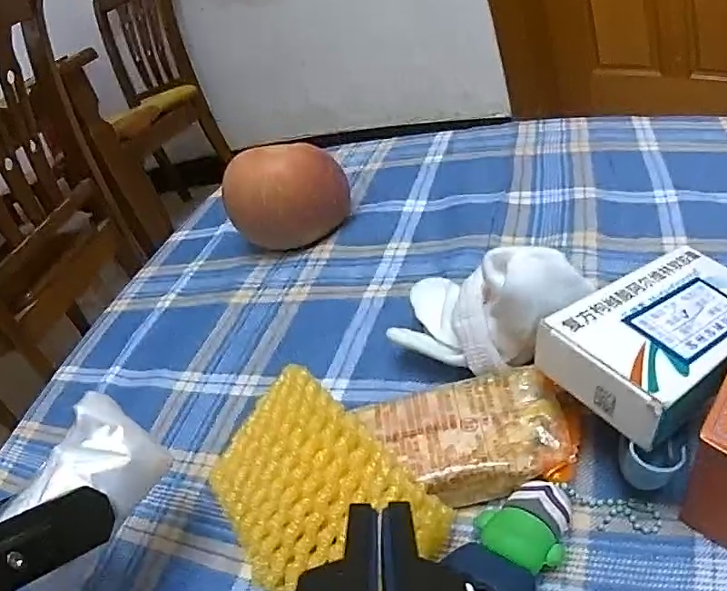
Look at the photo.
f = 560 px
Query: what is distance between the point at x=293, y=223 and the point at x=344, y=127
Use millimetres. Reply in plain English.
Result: Measured point to point, the point at x=293, y=223 and the point at x=344, y=127 are 1538 mm apart.
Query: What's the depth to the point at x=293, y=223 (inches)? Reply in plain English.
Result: The distance between the lens and the point at x=293, y=223 is 12.8 in.
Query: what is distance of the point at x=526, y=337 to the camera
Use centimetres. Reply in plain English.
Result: In camera coordinates, the point at x=526, y=337 has a depth of 18.6 cm.
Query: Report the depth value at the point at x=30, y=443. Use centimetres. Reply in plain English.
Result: The estimated depth of the point at x=30, y=443 from the camera is 28.3 cm.
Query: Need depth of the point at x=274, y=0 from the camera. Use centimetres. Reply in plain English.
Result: The depth of the point at x=274, y=0 is 153.8 cm.
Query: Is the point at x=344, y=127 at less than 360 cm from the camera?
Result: Yes
